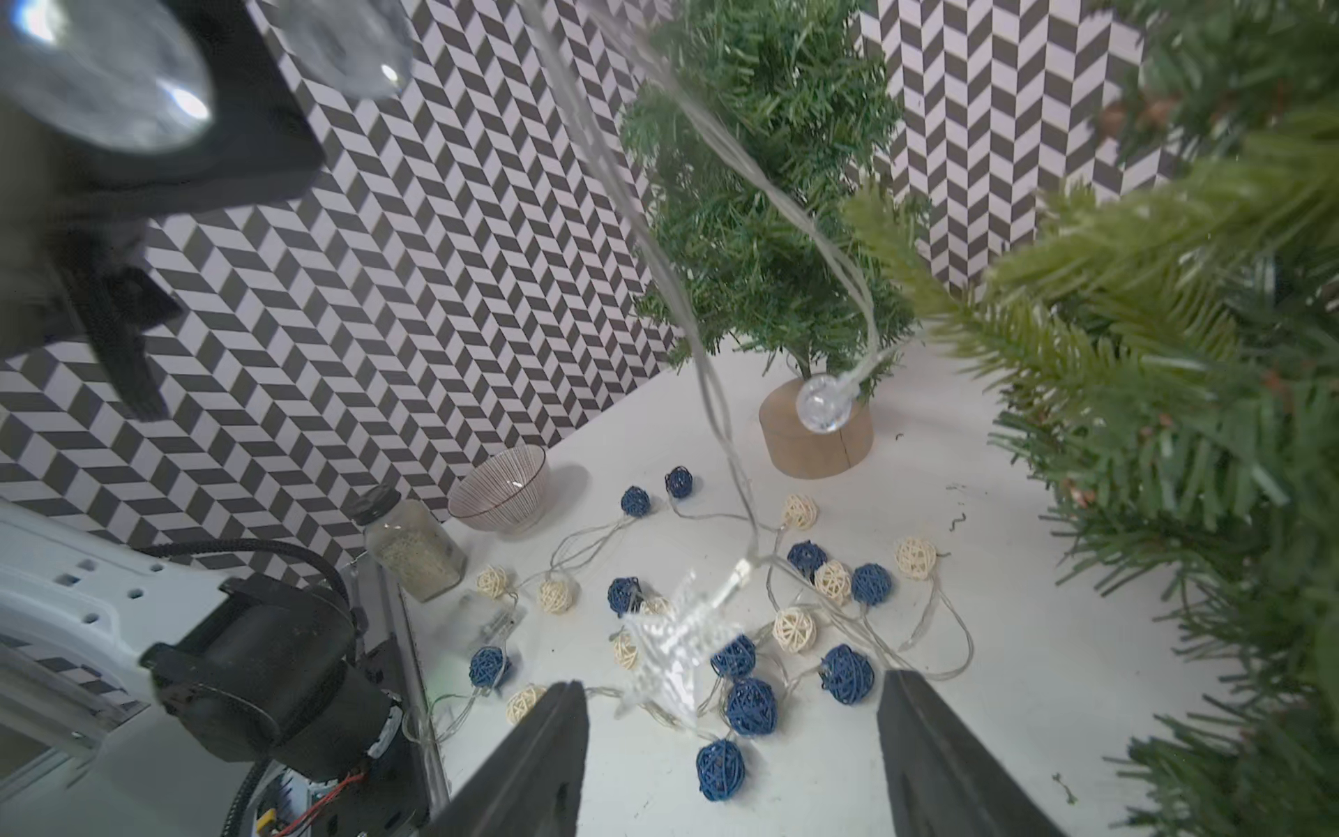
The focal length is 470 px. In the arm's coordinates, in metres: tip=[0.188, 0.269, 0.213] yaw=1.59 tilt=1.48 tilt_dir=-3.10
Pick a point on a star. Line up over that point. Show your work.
Star: at (677, 637)
Where the gripper would land: below the image
Gap right in the image ≈ -0.066 m
Gap up in the image ≈ 0.166 m
Image right, in the arm's axes = (cos(yaw), sin(yaw)) = (cos(1.59), sin(1.59)) = (-0.019, 1.000)
Image up, in the arm's axes = (-sin(yaw), cos(yaw)) = (-1.000, -0.019)
Move = gap right × image right + gap up × image up = -0.066 × (-0.019, 1.000) + 0.166 × (-1.000, -0.019) = (-0.165, -0.069) m
Goal = tip + move = (0.188, 0.269) + (-0.165, -0.069) = (0.023, 0.200) m
Distance to move = √((-0.165)² + (-0.069)²) = 0.179 m
Lined up before the move (within 0.02 m)? 0.179 ≥ 0.02, so no
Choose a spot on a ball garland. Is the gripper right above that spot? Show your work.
Ball garland: at (747, 706)
Where the gripper would land: below the image
Gap right in the image ≈ -0.017 m
Gap up in the image ≈ 0.104 m
Image right, in the arm's axes = (cos(yaw), sin(yaw)) = (cos(1.59), sin(1.59)) = (-0.019, 1.000)
Image up, in the arm's axes = (-sin(yaw), cos(yaw)) = (-1.000, -0.019)
Move = gap right × image right + gap up × image up = -0.017 × (-0.019, 1.000) + 0.104 × (-1.000, -0.019) = (-0.104, -0.019) m
Goal = tip + move = (0.188, 0.269) + (-0.104, -0.019) = (0.084, 0.250) m
Distance to move = √((-0.104)² + (-0.019)²) = 0.106 m
Lined up (within 0.02 m)? 0.106 ≥ 0.02, so no
